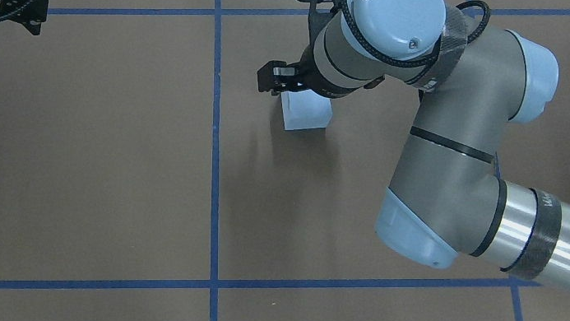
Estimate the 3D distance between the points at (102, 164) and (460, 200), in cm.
49.6
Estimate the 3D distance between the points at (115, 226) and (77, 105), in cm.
18.6
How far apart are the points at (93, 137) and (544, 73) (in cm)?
57.9
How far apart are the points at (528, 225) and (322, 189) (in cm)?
34.1
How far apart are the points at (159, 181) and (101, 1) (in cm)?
30.1
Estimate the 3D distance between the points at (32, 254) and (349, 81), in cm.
48.6
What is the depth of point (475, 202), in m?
0.49
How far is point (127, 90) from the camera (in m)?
0.85
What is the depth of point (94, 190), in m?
0.80
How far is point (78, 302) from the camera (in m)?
0.74
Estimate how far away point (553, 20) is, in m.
0.90
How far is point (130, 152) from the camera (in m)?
0.82
